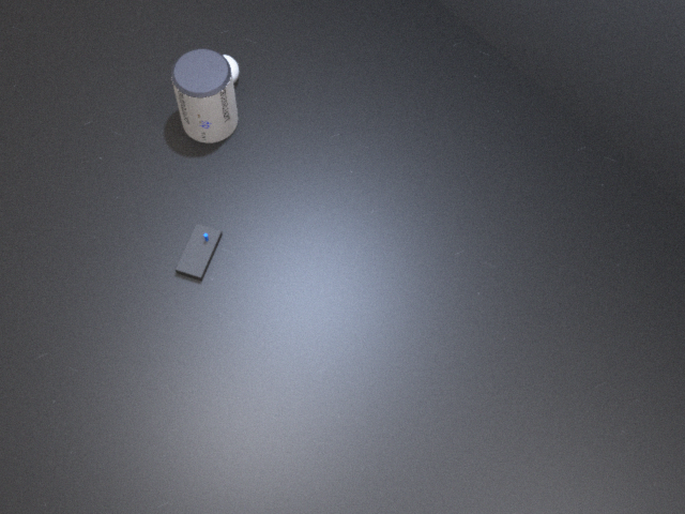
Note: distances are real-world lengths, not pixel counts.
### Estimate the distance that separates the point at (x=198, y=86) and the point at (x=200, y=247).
about 20 cm

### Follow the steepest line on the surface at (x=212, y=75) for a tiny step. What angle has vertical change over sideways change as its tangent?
about 0 degrees

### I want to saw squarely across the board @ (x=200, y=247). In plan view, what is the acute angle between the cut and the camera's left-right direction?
about 16 degrees

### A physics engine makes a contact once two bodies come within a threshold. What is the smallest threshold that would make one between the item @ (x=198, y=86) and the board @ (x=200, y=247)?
about 12 cm

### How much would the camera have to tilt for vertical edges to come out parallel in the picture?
about 64 degrees

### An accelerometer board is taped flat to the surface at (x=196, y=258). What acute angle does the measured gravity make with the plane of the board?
about 90 degrees

